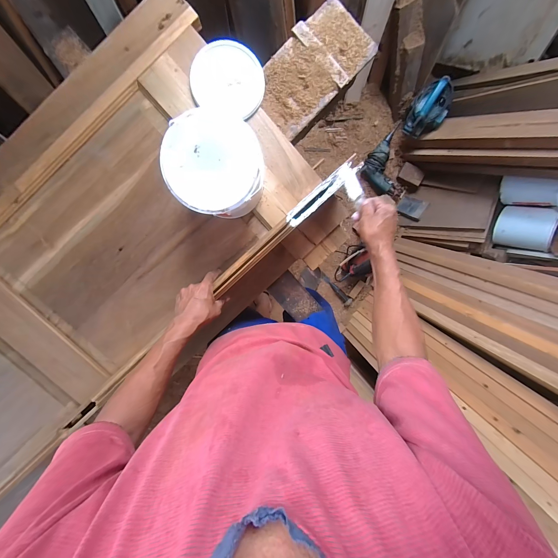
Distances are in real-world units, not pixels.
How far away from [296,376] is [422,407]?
0.166 metres

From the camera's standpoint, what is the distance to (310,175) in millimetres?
647

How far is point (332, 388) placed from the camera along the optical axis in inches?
13.68

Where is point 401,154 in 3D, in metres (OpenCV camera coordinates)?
(0.592, -0.602, 1.208)

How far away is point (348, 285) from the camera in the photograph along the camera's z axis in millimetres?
1351

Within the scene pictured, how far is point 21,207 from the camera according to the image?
616 millimetres

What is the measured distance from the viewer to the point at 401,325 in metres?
0.423

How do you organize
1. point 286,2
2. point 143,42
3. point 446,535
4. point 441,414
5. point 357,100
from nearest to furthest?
point 446,535 → point 441,414 → point 143,42 → point 286,2 → point 357,100

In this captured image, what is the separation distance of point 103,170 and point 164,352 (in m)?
0.495

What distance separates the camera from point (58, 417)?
684mm

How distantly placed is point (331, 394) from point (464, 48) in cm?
145.1

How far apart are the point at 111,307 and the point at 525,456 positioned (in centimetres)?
116.1

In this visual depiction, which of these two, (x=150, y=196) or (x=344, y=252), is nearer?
(x=150, y=196)

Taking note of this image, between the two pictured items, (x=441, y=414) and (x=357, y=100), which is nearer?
(x=441, y=414)

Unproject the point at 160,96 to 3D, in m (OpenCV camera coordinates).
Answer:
(-0.287, -0.442, 0.603)

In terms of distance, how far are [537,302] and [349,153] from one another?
928mm

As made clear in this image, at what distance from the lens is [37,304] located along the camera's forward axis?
644 millimetres

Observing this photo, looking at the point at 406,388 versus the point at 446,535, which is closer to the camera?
the point at 446,535

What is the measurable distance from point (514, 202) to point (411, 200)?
0.385m

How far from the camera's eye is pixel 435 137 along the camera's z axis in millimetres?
1082

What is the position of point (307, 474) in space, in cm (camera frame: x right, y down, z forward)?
(2.3, 16.0, 20.3)

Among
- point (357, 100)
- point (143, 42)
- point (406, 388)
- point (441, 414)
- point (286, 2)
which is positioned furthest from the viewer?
point (357, 100)

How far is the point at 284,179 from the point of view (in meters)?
0.646
